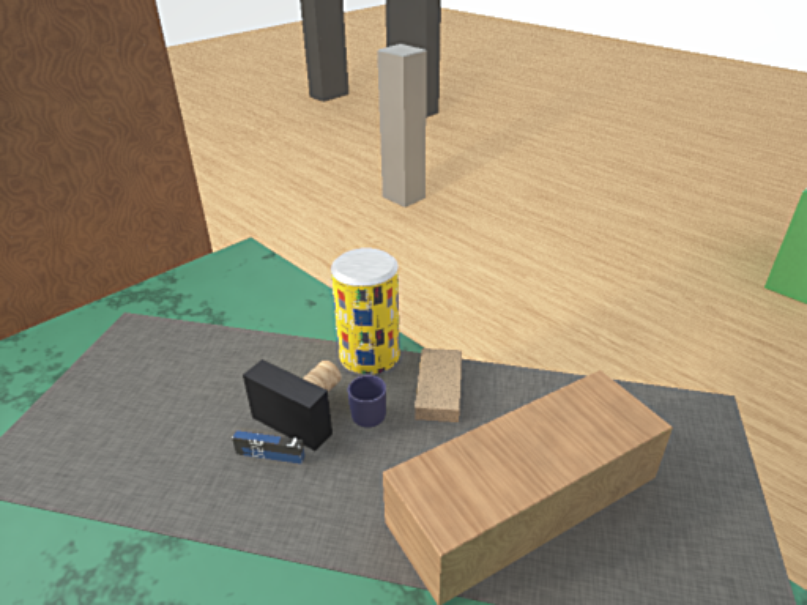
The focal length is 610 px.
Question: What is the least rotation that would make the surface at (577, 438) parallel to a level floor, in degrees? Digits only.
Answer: 0

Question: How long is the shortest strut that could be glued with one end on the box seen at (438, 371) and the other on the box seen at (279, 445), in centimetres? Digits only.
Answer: 11

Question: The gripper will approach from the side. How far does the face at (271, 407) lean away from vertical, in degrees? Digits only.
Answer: 0

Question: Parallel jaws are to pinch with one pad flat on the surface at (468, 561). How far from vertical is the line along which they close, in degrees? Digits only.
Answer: 90

